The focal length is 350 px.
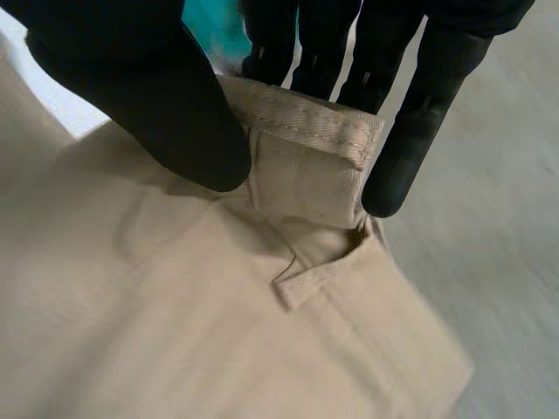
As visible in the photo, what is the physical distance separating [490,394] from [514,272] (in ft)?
0.62

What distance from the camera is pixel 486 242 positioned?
22.89 inches

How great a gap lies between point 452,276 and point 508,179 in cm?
20.7

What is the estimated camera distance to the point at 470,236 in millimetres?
595

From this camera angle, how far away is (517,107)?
2.165 ft

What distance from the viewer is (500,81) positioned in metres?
0.70

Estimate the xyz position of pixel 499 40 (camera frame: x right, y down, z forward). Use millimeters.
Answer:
(482, -360, 737)

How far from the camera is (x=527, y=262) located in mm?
548

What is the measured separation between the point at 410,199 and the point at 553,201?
22.6 cm

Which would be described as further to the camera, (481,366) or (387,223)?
(387,223)

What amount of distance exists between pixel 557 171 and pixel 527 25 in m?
0.36

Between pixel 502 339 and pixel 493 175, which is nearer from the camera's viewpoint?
pixel 502 339

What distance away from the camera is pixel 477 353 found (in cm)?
52.2

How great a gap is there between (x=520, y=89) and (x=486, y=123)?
0.10m

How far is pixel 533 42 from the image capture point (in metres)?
0.71

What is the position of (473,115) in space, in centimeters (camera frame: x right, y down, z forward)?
(39.6, -18.3, 68.6)

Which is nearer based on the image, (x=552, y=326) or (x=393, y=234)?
(x=552, y=326)

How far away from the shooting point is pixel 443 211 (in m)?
0.63

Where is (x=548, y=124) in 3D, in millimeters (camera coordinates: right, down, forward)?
(499, -151, 626)

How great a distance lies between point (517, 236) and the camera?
56.8 cm

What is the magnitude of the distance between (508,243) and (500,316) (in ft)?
0.40
